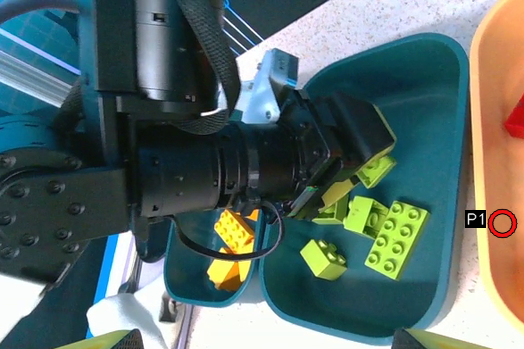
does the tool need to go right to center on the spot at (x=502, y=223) yep
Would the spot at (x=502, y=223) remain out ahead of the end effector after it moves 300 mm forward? nope
